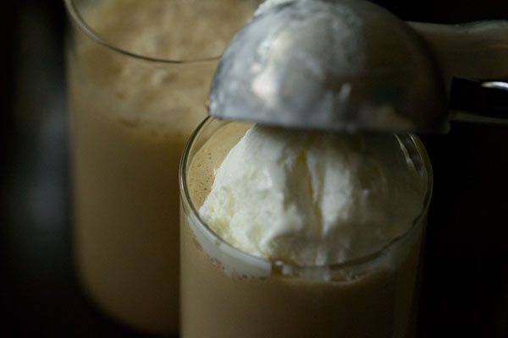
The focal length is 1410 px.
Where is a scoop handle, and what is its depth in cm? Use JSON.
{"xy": [472, 67], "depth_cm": 37.0}
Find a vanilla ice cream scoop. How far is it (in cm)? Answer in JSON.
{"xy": [314, 194], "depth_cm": 36.1}
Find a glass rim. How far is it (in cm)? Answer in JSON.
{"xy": [293, 265], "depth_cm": 35.8}
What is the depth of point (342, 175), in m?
0.360
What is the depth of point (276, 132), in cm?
36.8
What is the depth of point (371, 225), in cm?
36.0
